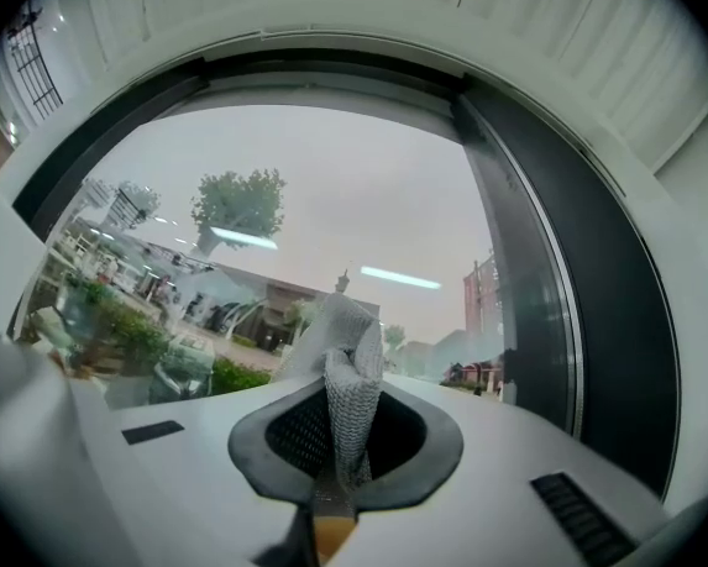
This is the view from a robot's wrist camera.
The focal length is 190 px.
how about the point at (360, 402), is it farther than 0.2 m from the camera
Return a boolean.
false

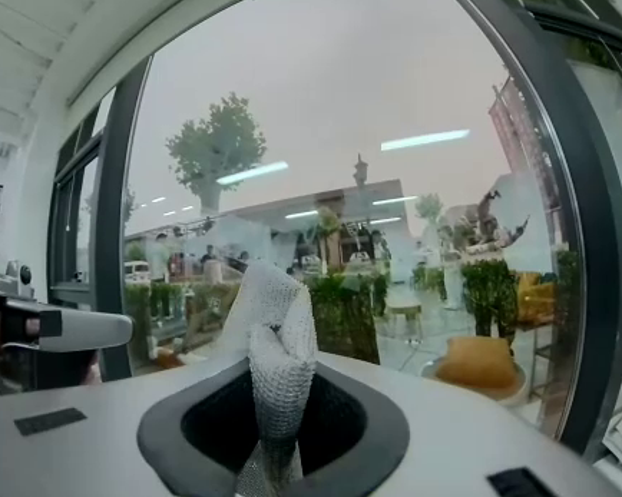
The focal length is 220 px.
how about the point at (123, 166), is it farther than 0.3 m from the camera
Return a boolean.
true

